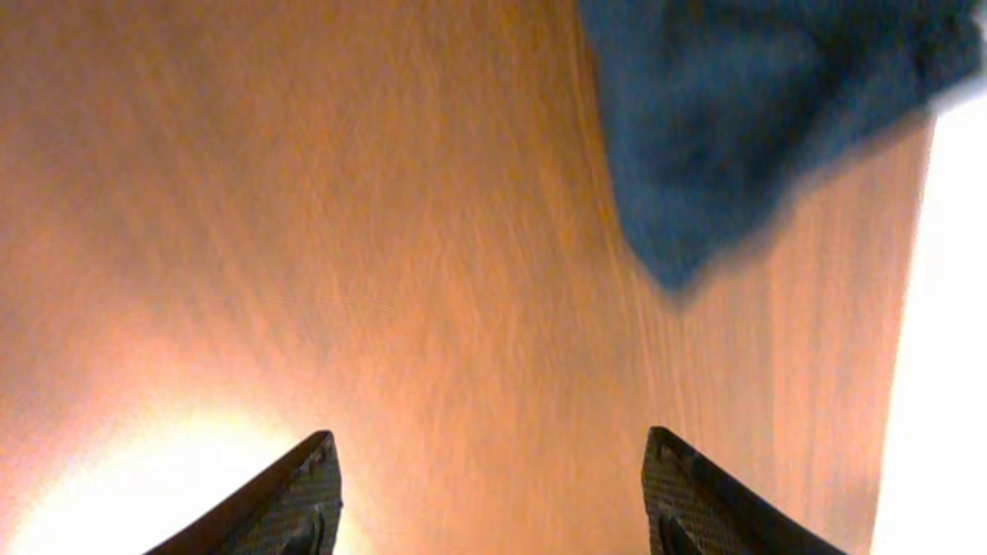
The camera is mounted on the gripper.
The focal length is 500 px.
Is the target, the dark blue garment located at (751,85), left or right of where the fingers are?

right

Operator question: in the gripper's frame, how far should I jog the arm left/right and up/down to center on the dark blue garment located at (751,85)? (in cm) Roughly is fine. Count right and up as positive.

[12, 5]

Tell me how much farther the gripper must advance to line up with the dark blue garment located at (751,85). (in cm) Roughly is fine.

18

